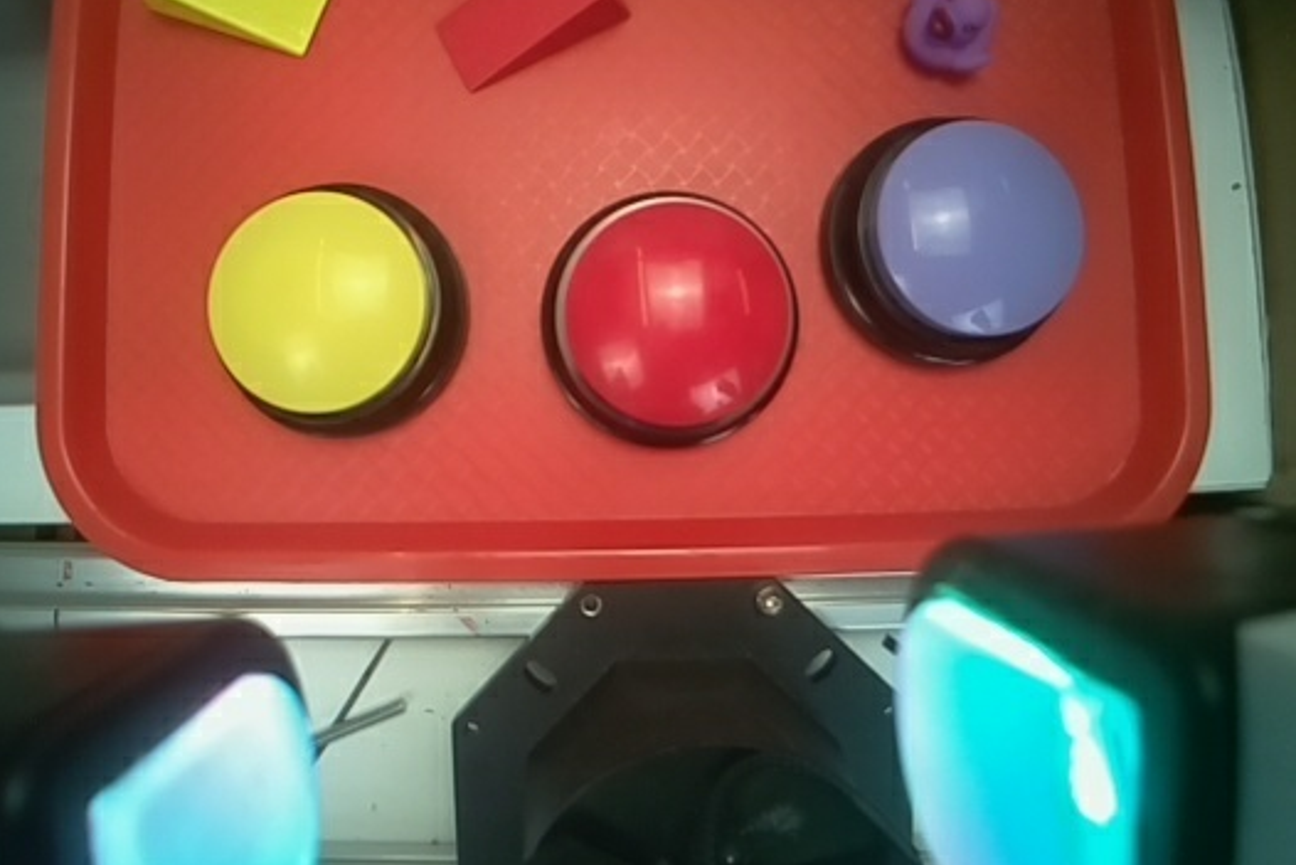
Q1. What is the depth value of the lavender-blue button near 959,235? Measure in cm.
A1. The camera is 26.1 cm from the lavender-blue button near 959,235.

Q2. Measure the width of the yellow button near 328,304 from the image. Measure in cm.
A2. Somewhere near 7.3 cm.

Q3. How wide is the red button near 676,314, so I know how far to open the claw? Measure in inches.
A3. 3.2 in

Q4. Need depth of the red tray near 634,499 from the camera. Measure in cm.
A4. I'd estimate 28.8 cm.

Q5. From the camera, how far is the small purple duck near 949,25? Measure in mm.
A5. I'd estimate 279 mm.

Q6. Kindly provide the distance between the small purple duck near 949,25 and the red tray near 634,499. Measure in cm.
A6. It comes to 20.0 cm.

